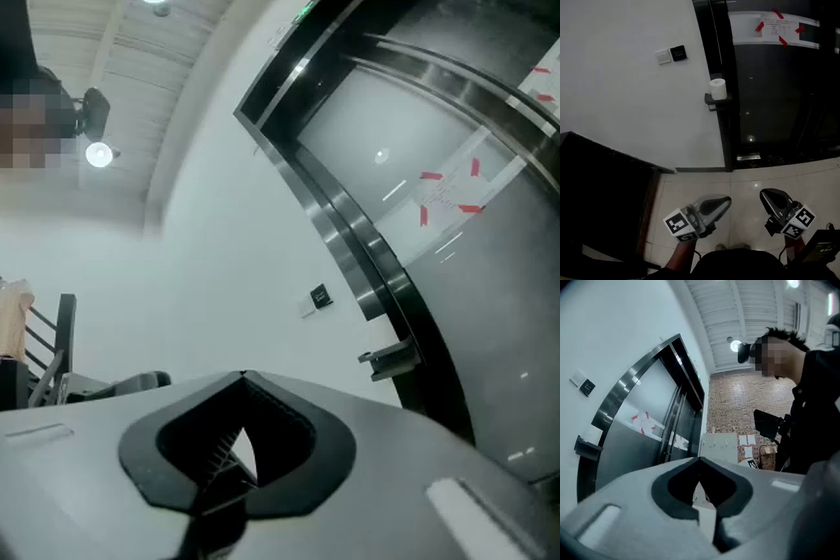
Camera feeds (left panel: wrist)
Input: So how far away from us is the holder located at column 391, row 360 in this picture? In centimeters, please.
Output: 61.2 cm
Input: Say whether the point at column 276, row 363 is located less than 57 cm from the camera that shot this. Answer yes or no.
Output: No
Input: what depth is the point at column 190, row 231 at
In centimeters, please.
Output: 238.7 cm
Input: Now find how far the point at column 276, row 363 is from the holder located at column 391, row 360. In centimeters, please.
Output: 64.9 cm
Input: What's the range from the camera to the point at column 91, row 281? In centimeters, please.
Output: 274.5 cm
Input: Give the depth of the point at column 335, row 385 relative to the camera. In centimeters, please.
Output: 80.4 cm
